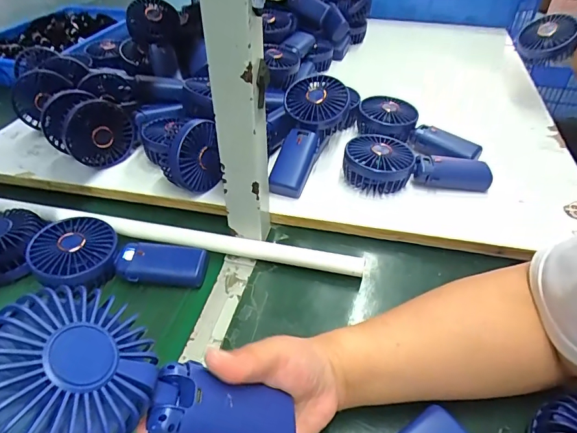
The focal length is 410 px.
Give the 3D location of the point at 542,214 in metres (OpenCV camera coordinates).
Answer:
(0.309, -0.003, 0.504)

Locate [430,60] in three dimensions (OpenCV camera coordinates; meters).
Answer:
(0.392, -0.432, 1.149)

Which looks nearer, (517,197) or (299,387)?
(299,387)

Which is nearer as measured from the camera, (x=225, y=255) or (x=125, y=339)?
(x=125, y=339)

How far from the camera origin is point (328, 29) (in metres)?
0.841

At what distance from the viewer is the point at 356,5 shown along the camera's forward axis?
85.1 centimetres

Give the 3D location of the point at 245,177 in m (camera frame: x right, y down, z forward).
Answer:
(-0.043, -0.039, 0.411)

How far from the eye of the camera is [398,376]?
1.037 ft

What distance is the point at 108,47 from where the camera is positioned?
2.535 ft

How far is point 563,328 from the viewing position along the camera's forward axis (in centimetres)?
30.4

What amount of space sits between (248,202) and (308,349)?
184mm

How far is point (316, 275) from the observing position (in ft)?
1.481

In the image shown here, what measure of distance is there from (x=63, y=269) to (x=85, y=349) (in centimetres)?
25.6

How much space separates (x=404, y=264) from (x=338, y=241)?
8.0cm

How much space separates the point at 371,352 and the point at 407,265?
0.177 metres

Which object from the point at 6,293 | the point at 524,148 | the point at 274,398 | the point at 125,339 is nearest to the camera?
the point at 125,339

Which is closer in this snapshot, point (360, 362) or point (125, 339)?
point (125, 339)

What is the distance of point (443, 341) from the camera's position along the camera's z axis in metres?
0.322

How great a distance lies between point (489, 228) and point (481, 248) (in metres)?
0.077

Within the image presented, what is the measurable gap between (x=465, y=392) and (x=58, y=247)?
1.338 feet

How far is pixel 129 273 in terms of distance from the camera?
438mm

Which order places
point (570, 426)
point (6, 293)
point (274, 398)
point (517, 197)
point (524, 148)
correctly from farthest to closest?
point (524, 148), point (517, 197), point (6, 293), point (570, 426), point (274, 398)

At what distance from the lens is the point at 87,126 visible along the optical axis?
52.9 centimetres
